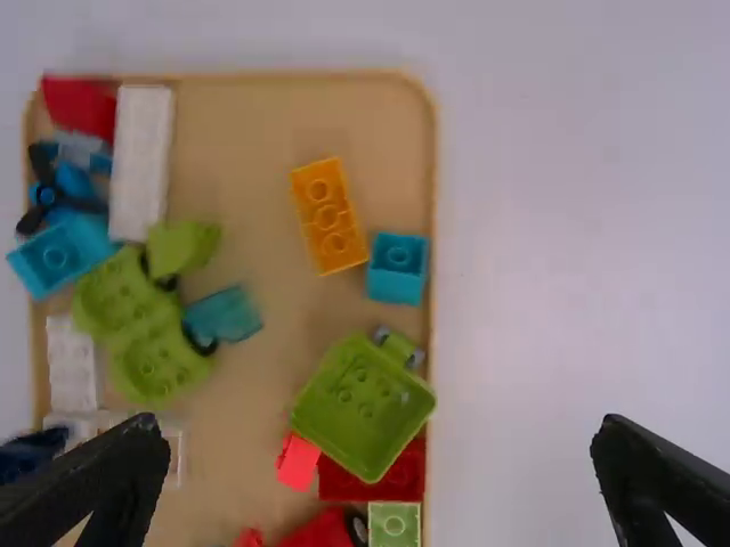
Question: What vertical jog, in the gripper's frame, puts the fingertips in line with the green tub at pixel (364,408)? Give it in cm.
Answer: down by 11

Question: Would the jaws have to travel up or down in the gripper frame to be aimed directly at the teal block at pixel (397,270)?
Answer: down

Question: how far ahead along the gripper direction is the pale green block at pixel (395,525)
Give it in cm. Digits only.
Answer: 11

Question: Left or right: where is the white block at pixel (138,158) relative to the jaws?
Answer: left

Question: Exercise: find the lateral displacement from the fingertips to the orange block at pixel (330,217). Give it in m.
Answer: left by 0.03

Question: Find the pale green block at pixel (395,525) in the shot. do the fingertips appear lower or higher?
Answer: Higher.

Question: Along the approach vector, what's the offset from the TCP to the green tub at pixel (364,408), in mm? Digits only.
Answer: 128

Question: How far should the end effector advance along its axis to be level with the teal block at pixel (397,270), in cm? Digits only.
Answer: 17

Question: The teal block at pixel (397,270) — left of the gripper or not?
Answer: No.

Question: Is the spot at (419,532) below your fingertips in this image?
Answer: Yes.

